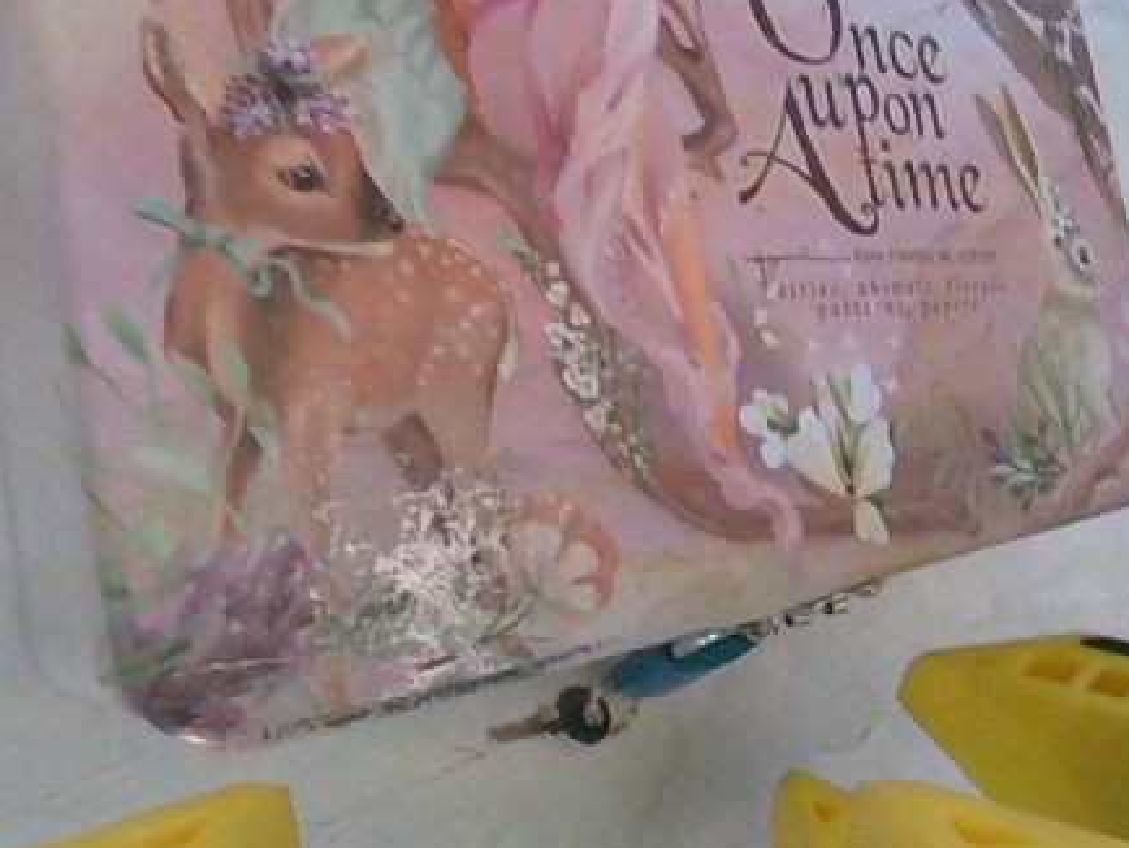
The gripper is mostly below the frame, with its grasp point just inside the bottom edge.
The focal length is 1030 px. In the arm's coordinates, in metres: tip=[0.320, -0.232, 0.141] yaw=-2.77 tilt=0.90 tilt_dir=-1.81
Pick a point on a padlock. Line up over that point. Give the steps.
Padlock: at (682, 662)
Where the gripper would land: (185, 773)
Gap right in the picture ≈ 0.099 m
Gap up in the picture ≈ 0.022 m
Picture right, in the arm's axes = (cos(yaw), sin(yaw)) = (cos(-2.77), sin(-2.77)) = (-0.932, -0.363)
Picture up, in the arm's axes = (-sin(yaw), cos(yaw)) = (0.363, -0.932)
Move = gap right × picture right + gap up × picture up = 0.099 × (-0.932, -0.363) + 0.022 × (0.363, -0.932) = (-0.084, -0.056) m
Goal = tip + move = (0.320, -0.232) + (-0.084, -0.056) = (0.236, -0.288) m
Length of the move = √((-0.084)² + (-0.056)²) = 0.101 m
Lined up already (within 0.02 m)? 0.101 ≥ 0.02, so no
